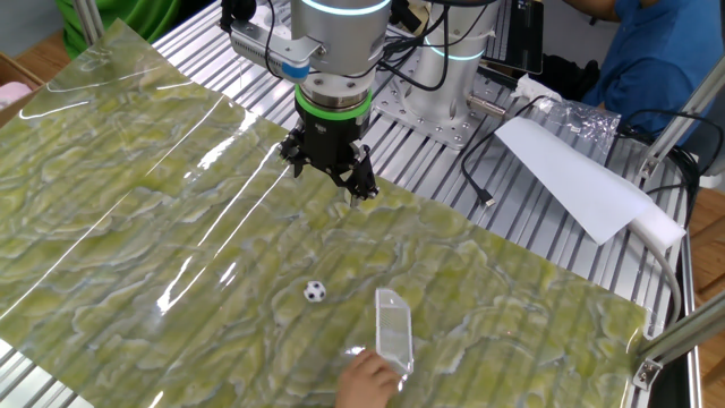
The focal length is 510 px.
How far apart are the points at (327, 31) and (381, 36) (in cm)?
5.9
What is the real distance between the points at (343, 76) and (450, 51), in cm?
55.4
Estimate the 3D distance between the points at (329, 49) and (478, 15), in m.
0.55
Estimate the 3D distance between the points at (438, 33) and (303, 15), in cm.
57.8
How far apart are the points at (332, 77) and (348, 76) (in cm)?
1.6
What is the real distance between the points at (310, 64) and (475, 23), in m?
0.55
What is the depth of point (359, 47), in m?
0.50
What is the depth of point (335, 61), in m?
0.51
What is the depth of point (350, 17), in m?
0.48
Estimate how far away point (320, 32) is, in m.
0.48
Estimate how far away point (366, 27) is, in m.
0.48
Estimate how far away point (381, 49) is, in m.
0.53
